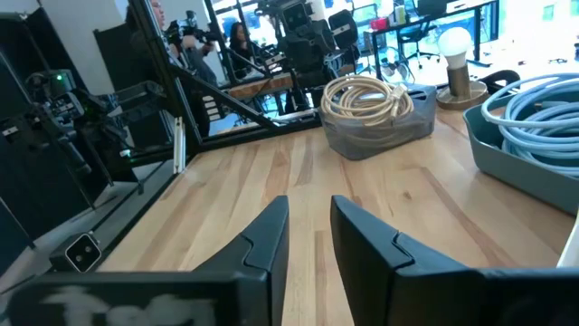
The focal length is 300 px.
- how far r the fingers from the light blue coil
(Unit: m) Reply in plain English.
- Distance from the fingertips to the light blue coil: 0.349 m.
